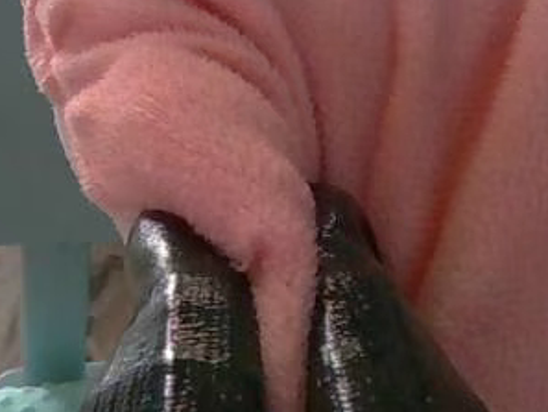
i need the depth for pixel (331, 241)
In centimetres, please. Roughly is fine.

8

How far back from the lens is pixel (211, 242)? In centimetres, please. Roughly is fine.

8

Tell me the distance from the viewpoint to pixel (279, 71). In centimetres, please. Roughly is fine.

10

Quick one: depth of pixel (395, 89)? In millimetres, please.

106

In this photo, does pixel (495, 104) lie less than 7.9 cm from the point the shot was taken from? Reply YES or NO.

NO

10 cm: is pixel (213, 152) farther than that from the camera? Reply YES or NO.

NO

